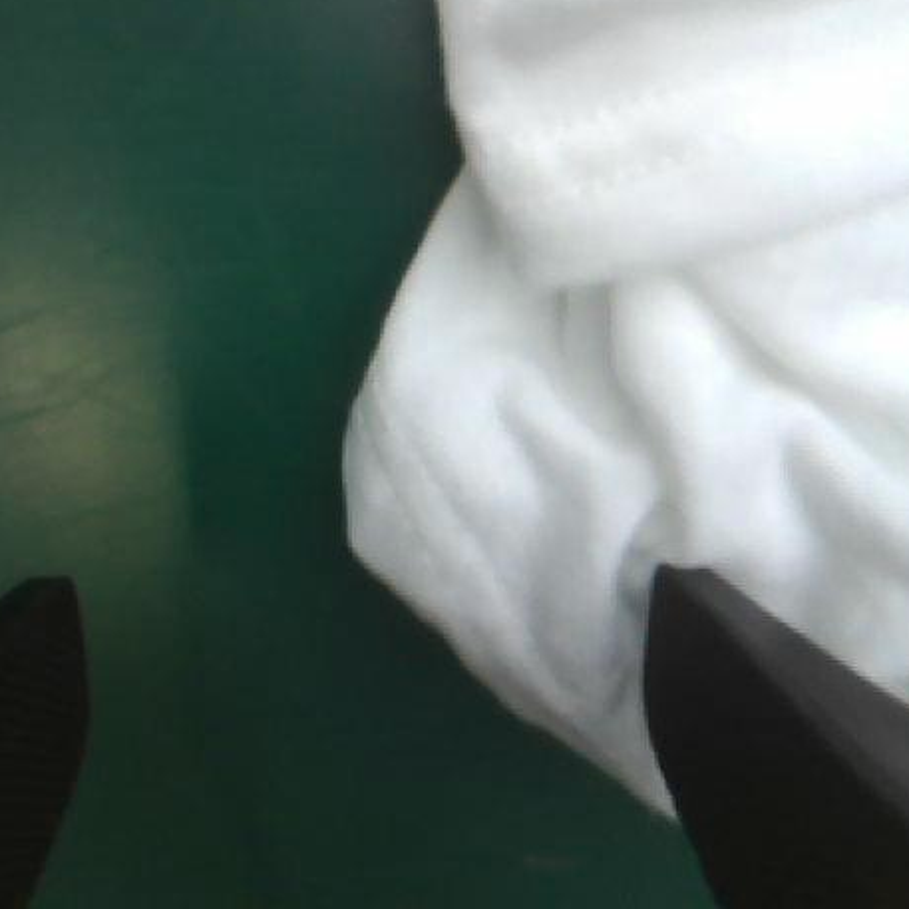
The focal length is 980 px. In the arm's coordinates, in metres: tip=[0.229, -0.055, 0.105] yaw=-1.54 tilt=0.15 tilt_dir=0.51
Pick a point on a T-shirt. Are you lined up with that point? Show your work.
T-shirt: at (683, 353)
Spot straight below the gripper: (376, 569)
Error right in the image ≈ 0.037 m
Error up in the image ≈ 0.034 m
Image right, in the arm's axes = (cos(yaw), sin(yaw)) = (cos(-1.54), sin(-1.54)) = (0.031, -1.000)
Image up, in the arm's axes = (-sin(yaw), cos(yaw)) = (1.000, 0.031)
Move = error right * image right + error up * image up = 0.037 * (0.031, -1.000) + 0.034 * (1.000, 0.031) = (0.035, -0.036) m
New position = tip + move = (0.229, -0.055) + (0.035, -0.036) = (0.264, -0.091) m
Distance to move = sqrt(0.035^2 + (-0.036)^2) = 0.050 m
Lined up (within 0.02 m)? 0.050 >= 0.02, so no
